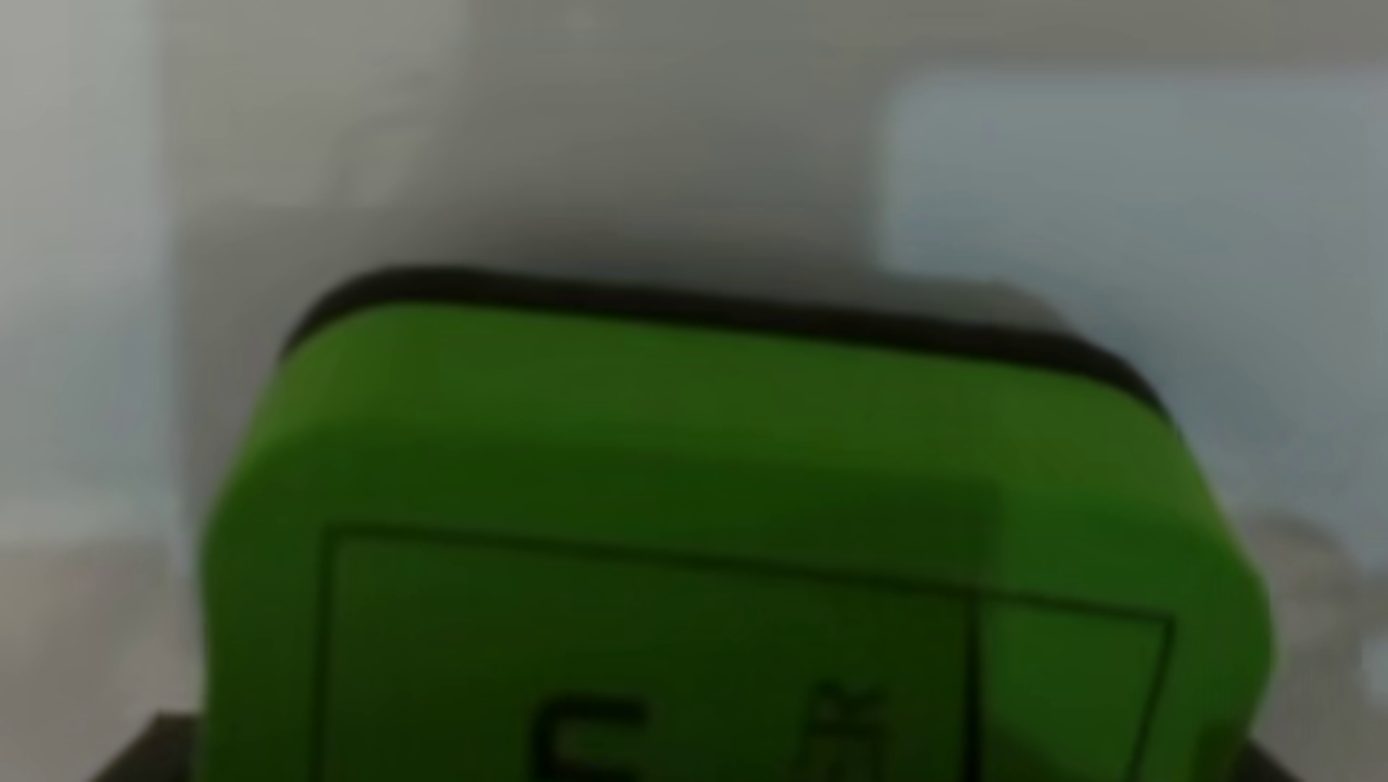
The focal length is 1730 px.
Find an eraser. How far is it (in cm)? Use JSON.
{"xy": [711, 722], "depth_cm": 9.7}
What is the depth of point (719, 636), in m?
0.095
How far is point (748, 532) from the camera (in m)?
0.093
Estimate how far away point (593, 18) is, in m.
0.120
